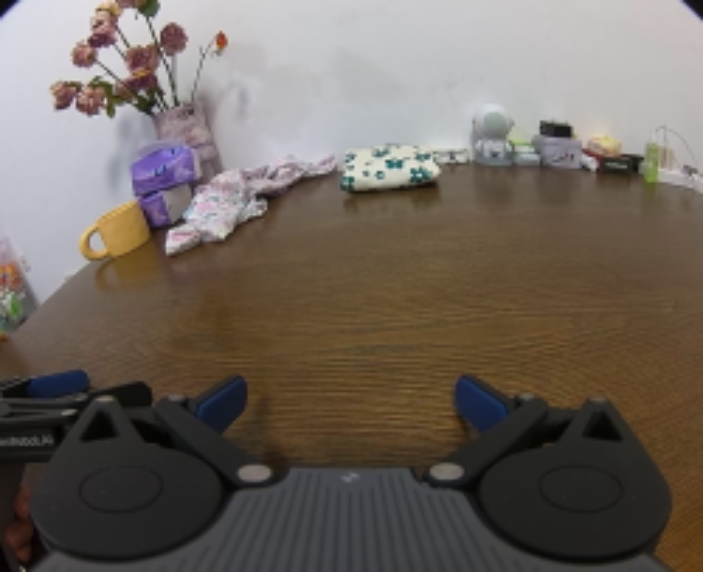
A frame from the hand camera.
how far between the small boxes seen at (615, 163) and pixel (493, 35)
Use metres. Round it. 0.38
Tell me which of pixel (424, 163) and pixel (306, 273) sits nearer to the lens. pixel (306, 273)
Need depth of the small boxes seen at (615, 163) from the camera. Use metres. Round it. 0.49
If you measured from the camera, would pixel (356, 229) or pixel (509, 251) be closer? pixel (509, 251)
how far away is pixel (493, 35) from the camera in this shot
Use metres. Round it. 0.48
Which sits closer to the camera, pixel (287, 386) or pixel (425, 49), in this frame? pixel (287, 386)
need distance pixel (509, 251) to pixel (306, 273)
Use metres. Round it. 0.19
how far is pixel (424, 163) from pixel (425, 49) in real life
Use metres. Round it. 0.32
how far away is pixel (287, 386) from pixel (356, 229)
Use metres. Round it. 0.23
